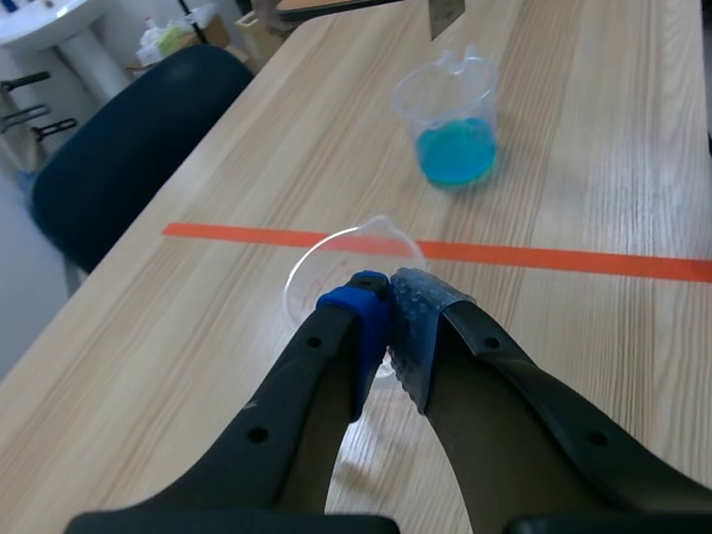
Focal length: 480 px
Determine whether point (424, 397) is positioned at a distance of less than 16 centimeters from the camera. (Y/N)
Y

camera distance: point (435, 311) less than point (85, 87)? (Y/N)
Y

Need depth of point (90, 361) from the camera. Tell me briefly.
The distance from the camera to point (90, 361) is 45.6 centimeters.

